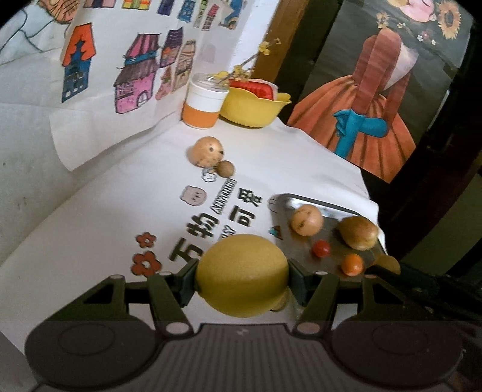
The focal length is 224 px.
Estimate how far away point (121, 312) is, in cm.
6.2
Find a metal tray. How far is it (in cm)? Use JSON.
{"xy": [331, 213], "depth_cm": 37.5}
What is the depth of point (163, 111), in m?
0.360
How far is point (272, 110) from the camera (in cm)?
49.8
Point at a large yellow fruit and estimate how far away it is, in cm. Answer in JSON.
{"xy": [242, 276], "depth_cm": 11.6}
